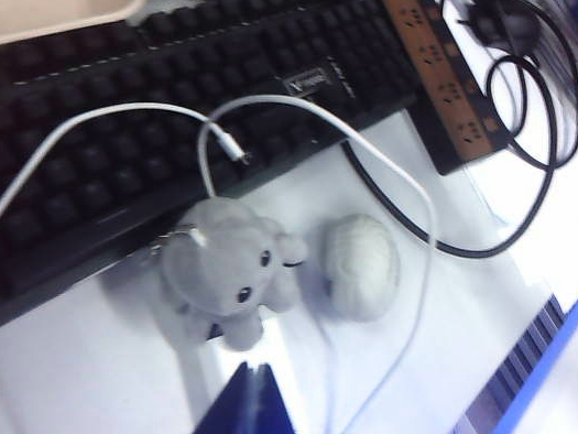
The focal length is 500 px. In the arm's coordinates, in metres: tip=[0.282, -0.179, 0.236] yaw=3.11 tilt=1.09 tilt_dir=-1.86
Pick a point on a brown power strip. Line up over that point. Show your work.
Brown power strip: pixel (443, 71)
Where the gripper would land: (103, 425)
Gap right in the picture ≈ 0.241 m
Gap up in the picture ≈ 0.313 m
Picture right, in the arm's axes = (cos(yaw), sin(yaw)) = (cos(3.11), sin(3.11)) = (-1.000, 0.032)
Picture up, in the arm's axes = (-sin(yaw), cos(yaw)) = (-0.032, -1.000)
Move = gap right · picture right + gap up · picture up = 0.241 · (-1.000, 0.032) + 0.313 · (-0.032, -1.000) = (-0.251, -0.305) m
Goal = tip + move = (0.282, -0.179) + (-0.251, -0.305) = (0.031, -0.484) m
Length of the move = √((-0.251)² + (-0.305)²) = 0.395 m
Lined up to begin with (within 0.02 m)? 0.395 ≥ 0.02, so no
